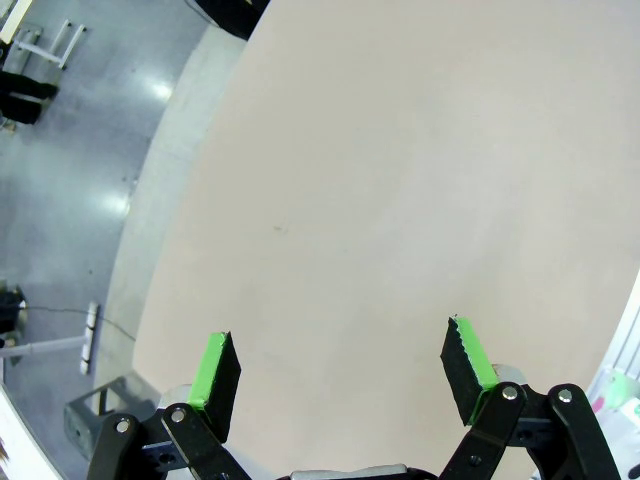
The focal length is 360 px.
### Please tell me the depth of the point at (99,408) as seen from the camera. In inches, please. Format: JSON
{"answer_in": 64.6}

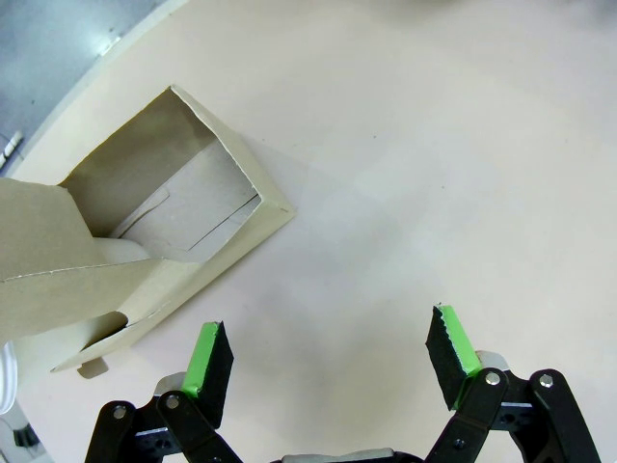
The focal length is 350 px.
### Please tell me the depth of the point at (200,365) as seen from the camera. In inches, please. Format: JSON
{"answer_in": 4.0}

